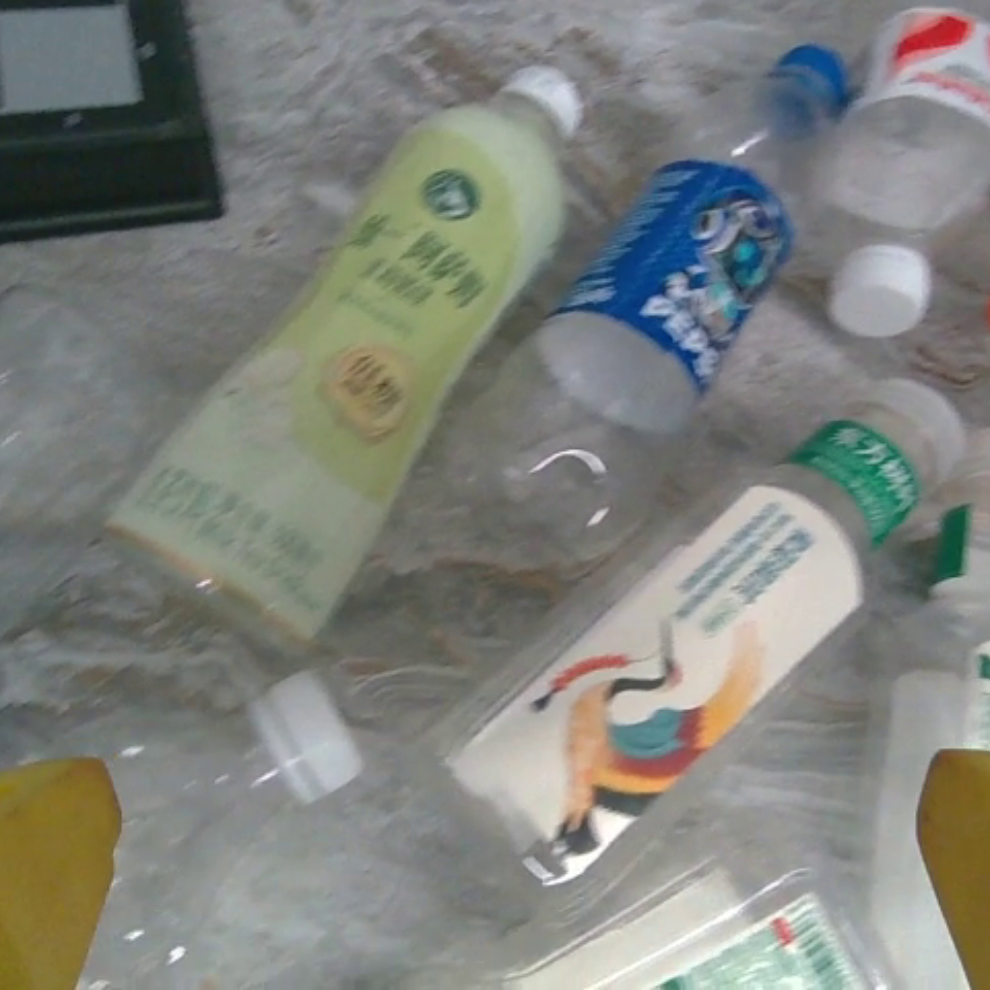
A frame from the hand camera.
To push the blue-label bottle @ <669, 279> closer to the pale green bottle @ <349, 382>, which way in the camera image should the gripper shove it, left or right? left
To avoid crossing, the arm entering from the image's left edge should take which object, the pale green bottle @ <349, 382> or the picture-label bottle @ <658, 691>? the pale green bottle
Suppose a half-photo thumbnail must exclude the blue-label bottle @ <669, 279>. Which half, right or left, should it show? left
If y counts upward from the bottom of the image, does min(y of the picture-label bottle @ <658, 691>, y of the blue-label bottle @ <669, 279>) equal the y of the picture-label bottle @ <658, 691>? yes
